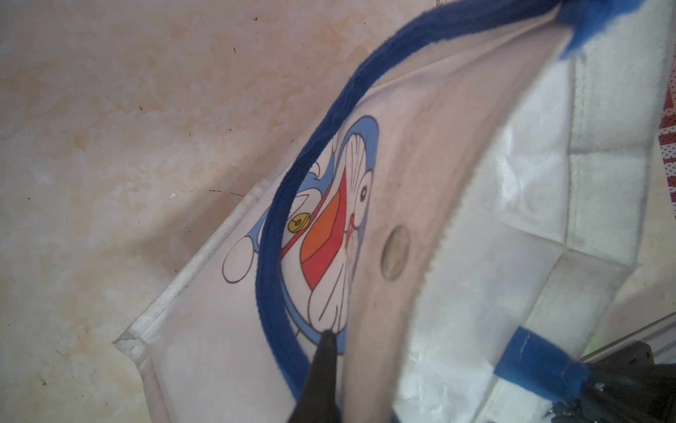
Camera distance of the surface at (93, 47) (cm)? 27.5 cm.
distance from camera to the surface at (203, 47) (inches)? 11.7 in.
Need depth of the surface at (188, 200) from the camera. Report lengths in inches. 11.4 in.
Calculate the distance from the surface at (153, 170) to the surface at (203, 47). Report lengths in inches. 6.1 in.
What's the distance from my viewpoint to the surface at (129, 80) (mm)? 281 mm.
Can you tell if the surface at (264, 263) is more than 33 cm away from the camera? No.
